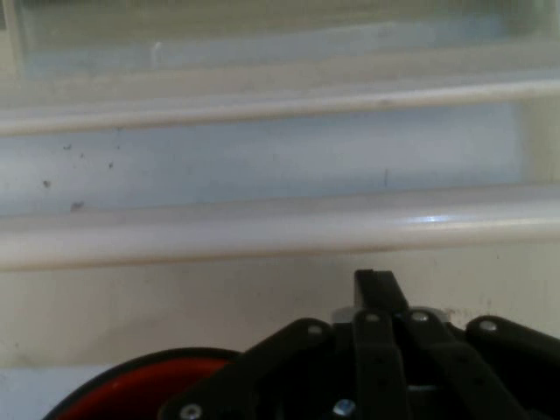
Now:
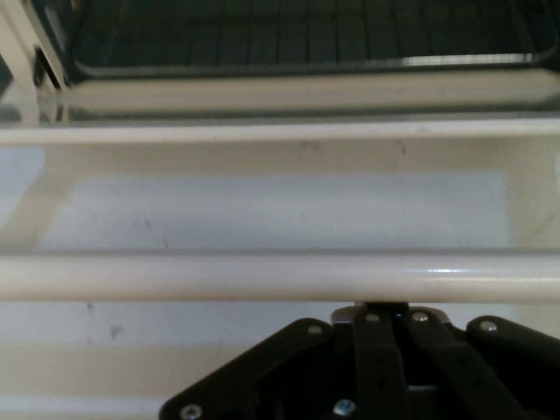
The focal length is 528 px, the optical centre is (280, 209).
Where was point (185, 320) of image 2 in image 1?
[152, 193]
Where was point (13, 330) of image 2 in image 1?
out of view
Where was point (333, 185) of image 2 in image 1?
[305, 41]
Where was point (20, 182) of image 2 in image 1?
out of view
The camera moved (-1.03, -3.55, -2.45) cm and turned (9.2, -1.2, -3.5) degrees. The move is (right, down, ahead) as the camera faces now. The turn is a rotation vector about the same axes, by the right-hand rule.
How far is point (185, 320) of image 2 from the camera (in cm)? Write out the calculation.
Same point in image 1: (152, 193)
Lens distortion: small
Without the rotation = (152, 193) rotated by (-9.2, 1.2, 3.5) degrees = (161, 270)
Shift in y = 270 - 320 = -50 px
Pixels from centre = 270 - 209 = 61 px
Depth = (focal length * move down - pixels from centre * move ahead) / shift = (528 * (-3.55) - 61 * (-2.45)) / (-50) = (-1874.4 - (-149.45)) / (-50) = -1724.95 / (-50) = 34.5 cm
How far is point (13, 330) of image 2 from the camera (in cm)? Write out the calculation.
Same point in image 1: out of view, so can't triangulate
Depth ≈ 34.9 cm
